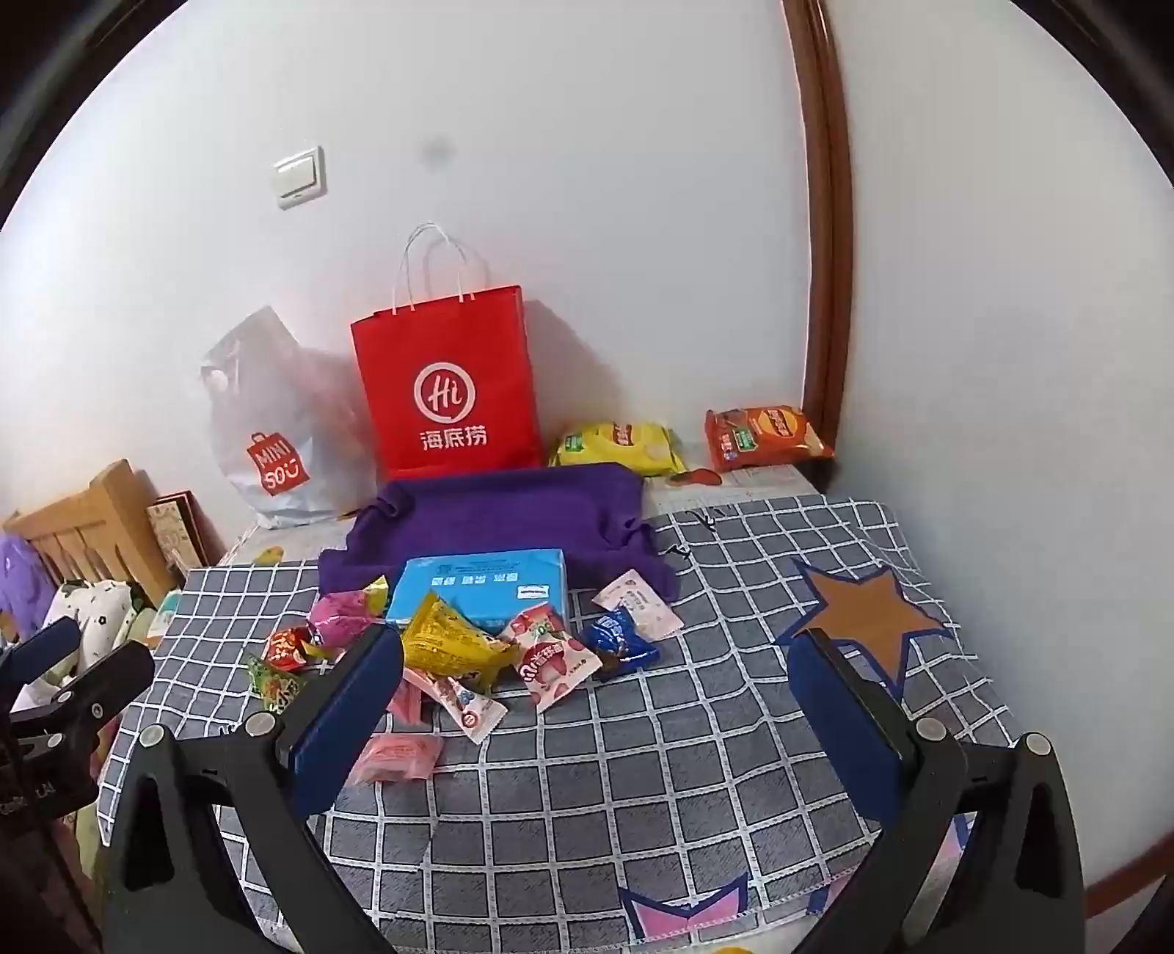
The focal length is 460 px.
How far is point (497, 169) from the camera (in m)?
0.497
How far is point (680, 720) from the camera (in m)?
0.308
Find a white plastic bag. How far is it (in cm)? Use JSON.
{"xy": [287, 442], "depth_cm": 51.6}
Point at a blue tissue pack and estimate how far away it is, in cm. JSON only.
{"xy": [486, 588], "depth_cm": 37.1}
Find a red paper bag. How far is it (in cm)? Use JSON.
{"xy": [442, 365], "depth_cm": 53.8}
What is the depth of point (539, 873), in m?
0.213
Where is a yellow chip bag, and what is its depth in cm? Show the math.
Location: (642, 448)
Endpoints: (555, 449), (673, 449)
Size in the image = 673 − 555 = 118 px
True size ≈ 16.9 cm
Depth = focal length × true size / size in the image = 460 × 16.9 / 118 = 65.9 cm
